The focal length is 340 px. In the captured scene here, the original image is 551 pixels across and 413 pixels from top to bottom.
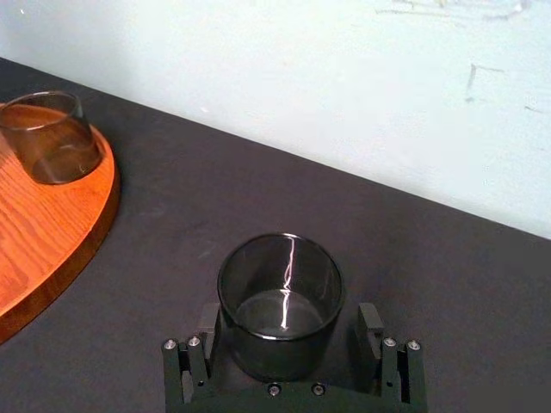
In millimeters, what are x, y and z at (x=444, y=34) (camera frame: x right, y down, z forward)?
(121, -129, 244)

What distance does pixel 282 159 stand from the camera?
0.355 metres

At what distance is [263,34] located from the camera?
1.016 ft

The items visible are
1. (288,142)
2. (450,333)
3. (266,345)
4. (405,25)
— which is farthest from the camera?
(288,142)

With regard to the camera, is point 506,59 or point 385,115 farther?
point 385,115

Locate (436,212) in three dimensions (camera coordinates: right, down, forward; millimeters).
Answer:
(143, 1, 303)

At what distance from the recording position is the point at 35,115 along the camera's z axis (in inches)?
12.24

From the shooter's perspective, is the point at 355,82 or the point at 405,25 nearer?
the point at 405,25

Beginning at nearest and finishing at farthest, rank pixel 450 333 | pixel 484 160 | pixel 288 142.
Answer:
pixel 450 333
pixel 484 160
pixel 288 142

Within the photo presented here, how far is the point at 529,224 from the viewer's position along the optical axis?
295 mm

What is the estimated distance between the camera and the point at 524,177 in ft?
0.905

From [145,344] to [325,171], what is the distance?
8.80 inches

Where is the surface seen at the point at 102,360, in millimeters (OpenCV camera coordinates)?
(-104, 89, 200)

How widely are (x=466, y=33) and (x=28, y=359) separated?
14.00 inches

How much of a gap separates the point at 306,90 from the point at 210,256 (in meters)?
0.181

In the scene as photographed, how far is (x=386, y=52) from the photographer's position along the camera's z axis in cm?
26.9

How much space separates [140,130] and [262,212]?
0.197 metres

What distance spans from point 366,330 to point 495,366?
10.7 cm

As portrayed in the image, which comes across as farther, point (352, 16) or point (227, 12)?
point (227, 12)

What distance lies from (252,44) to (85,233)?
0.731 ft

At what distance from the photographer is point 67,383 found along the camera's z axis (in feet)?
0.626

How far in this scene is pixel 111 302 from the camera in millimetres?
228

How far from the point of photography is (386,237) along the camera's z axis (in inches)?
11.02
